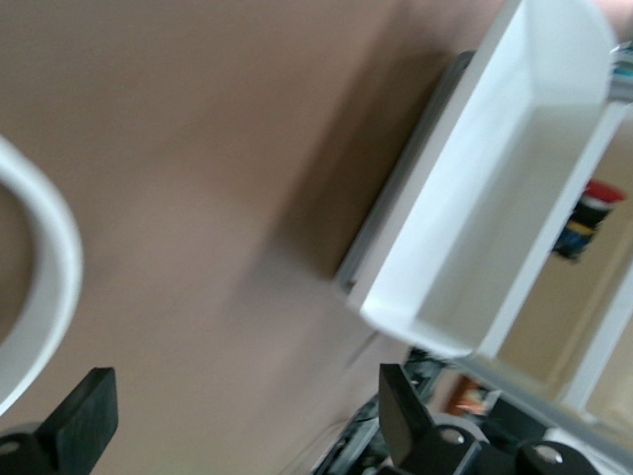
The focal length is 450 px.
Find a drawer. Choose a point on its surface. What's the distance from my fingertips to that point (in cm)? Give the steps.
Where the fingertips would meet: at (250, 375), depth ≈ 16.4 cm
Drawer: at (493, 214), depth ≈ 42.1 cm
Ahead = object depth − fingertip depth = 42.1 − 16.4 = 25.7 cm
Right of the fingertips ≈ 21.6 cm
Down from the fingertips ≈ -5.6 cm
Straight-line distance = √(ahead² + right² + down²) = √(25.7² + 21.6² + (-5.6)²) = 34.0 cm
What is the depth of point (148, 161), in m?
0.23
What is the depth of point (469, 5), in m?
0.43
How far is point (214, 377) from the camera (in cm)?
36.2
